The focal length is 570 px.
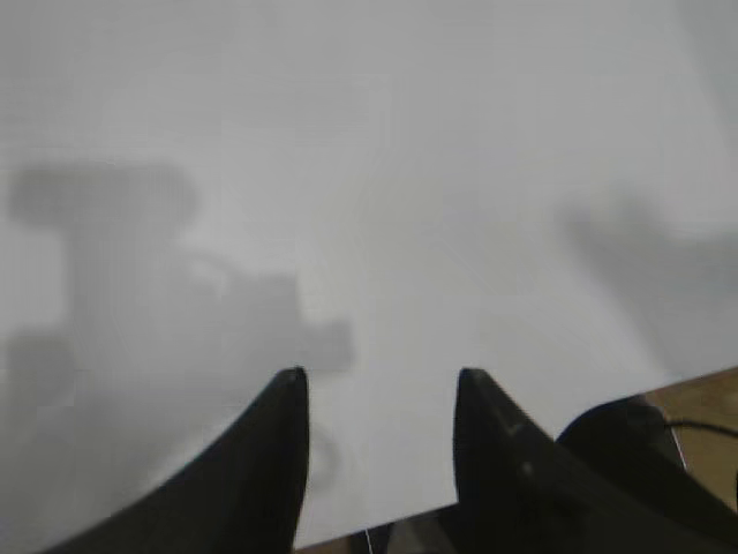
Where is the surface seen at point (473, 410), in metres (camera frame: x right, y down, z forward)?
(0.019, 0.027, 0.103)

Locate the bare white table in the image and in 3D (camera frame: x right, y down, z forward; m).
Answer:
(381,173), at (0.006, -0.042, 0.282)

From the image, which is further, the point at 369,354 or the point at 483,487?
the point at 369,354

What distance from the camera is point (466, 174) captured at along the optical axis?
0.286 m

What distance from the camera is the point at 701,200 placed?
0.293m

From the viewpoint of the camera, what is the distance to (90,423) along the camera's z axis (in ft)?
0.804

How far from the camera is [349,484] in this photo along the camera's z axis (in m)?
0.249

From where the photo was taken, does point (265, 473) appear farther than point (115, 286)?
No

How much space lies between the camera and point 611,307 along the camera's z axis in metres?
0.277

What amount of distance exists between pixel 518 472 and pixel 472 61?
0.260 meters

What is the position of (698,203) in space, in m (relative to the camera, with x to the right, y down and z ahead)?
(0.168, -0.028, 0.293)

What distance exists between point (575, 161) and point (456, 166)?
6.3 centimetres

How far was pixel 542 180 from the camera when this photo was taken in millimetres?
289

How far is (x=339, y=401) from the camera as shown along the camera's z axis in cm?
25.6

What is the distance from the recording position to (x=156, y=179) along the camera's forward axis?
0.892 ft

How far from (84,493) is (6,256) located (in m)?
0.110

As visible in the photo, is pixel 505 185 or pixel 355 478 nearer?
pixel 355 478

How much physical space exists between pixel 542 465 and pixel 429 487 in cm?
18.5
